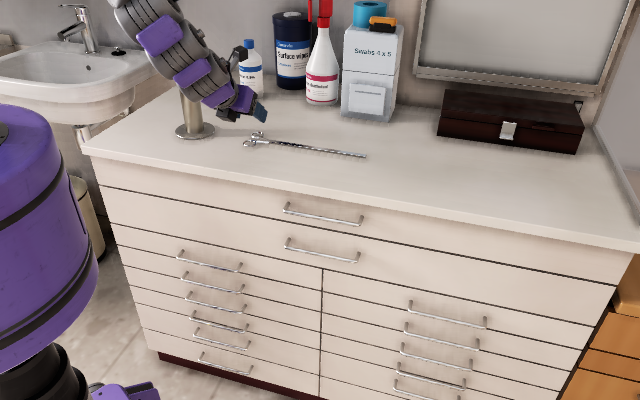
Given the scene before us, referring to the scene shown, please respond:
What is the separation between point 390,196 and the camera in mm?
929

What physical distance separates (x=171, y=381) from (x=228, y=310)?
526mm

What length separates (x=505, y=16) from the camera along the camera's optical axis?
1130mm

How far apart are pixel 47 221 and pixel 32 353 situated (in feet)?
0.618

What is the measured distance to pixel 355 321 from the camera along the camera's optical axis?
1.174 meters

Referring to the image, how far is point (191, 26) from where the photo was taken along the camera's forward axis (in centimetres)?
76.2

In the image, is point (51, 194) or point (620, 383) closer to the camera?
point (51, 194)

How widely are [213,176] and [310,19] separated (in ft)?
1.663

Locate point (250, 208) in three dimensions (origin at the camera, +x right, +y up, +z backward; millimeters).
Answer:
(-164, -20, -1064)

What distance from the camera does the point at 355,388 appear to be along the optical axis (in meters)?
1.332

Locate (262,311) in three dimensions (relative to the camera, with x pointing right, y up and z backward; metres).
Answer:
(-0.160, -0.311, -1.260)

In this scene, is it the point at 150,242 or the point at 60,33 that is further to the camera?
the point at 60,33

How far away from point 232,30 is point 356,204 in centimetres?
84.2

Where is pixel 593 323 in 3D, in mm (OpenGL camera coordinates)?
(584, -264, -964)

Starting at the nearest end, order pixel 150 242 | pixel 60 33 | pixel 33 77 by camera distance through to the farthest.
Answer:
1. pixel 150 242
2. pixel 60 33
3. pixel 33 77

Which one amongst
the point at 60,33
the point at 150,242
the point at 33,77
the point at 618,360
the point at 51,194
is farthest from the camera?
the point at 33,77

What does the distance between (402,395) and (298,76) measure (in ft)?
3.241

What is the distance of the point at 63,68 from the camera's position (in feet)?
5.280

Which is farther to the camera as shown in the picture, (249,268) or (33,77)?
(33,77)

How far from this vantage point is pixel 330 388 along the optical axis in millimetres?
1368

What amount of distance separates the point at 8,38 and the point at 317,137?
1.406 m

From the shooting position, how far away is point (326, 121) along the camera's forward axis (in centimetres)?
122.6

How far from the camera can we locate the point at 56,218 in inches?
24.14
